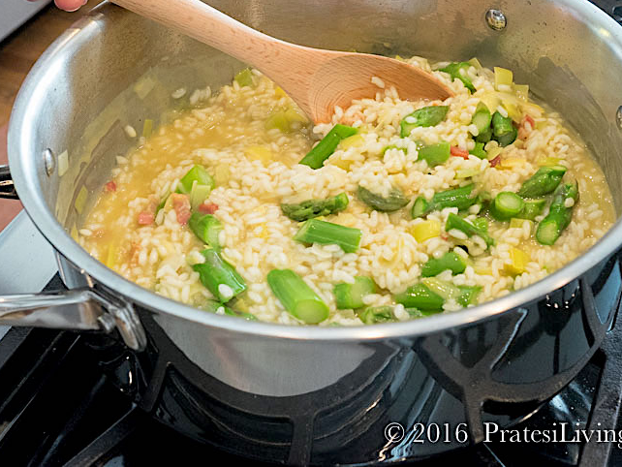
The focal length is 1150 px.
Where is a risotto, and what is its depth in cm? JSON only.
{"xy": [349, 201], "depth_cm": 62.5}
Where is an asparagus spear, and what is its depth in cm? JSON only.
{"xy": [315, 207], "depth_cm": 61.5}
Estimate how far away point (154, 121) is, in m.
0.69
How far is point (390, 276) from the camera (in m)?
0.57
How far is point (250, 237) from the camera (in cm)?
60.3
